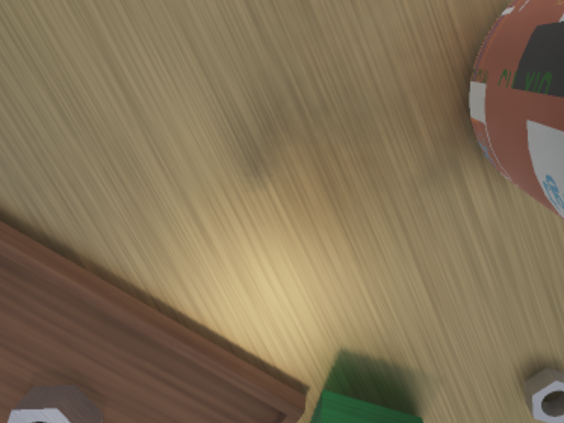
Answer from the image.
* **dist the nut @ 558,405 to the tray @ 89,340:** 19.7cm
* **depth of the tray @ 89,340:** 22.6cm
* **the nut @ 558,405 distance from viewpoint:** 21.1cm
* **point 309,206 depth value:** 20.4cm
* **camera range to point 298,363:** 22.2cm
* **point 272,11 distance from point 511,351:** 15.9cm
